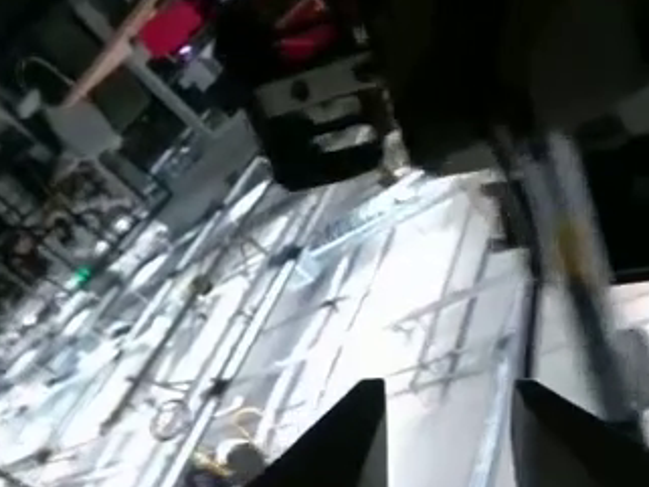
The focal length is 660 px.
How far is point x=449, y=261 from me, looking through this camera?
14.0 feet

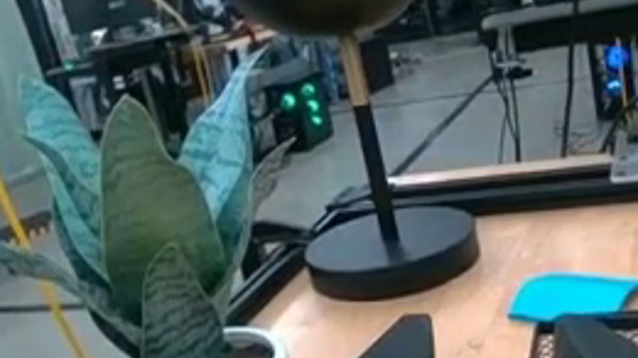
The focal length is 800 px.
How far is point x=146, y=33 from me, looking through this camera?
16.6 feet

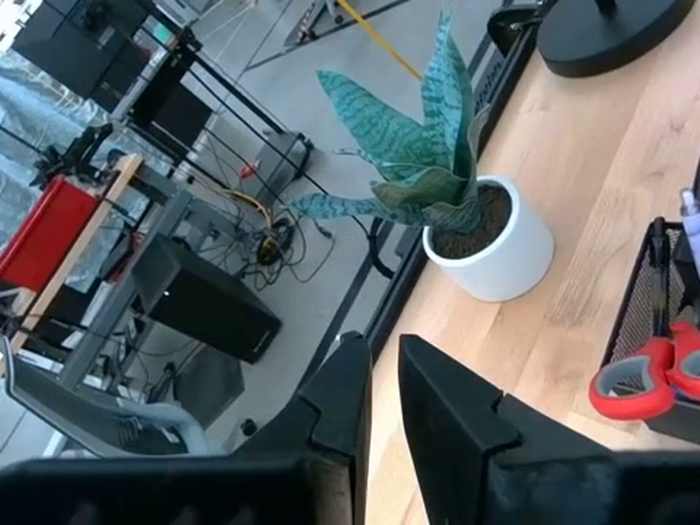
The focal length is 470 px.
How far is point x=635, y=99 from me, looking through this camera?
1.5 feet

